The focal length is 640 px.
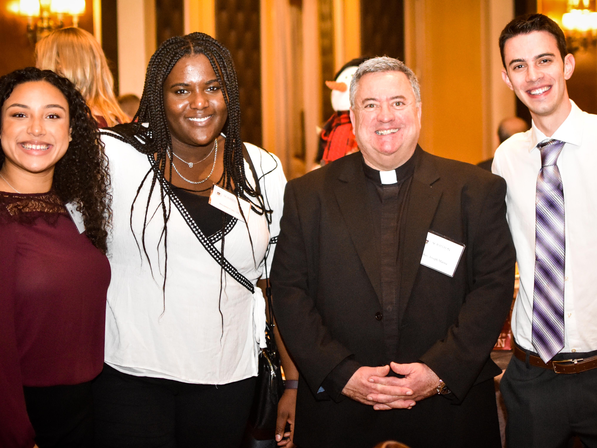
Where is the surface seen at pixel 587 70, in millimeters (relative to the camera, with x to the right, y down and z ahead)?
(3930, -2090, 8624)

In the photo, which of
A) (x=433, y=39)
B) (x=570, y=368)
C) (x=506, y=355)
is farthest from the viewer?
(x=433, y=39)

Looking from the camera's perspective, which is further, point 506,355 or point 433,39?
point 433,39

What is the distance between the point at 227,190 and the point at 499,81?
7.13 meters

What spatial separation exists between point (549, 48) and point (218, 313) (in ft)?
4.29

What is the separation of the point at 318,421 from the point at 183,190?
83 cm

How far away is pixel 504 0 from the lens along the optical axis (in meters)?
8.37

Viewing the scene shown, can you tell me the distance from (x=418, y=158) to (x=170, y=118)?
2.60 feet

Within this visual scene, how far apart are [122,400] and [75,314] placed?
1.01 feet

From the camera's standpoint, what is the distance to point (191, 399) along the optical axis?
194cm

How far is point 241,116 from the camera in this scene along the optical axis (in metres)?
2.18

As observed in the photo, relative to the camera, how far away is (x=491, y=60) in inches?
332

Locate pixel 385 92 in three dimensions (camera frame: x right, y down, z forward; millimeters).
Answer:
(270, -407, 1969)

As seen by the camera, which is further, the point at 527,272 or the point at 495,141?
the point at 495,141

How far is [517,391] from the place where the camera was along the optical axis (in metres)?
1.99

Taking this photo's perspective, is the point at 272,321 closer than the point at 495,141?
Yes

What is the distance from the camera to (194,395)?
194 cm

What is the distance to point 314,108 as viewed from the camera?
25.4ft

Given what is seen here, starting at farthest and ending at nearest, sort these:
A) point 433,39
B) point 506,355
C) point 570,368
1. point 433,39
2. point 506,355
3. point 570,368

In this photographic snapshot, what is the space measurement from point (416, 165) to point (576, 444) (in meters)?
1.45

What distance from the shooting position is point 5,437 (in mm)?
1562

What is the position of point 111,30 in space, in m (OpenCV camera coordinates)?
(-1.94, -2.01, 6.64)

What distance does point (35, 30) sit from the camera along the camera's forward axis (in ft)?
20.4
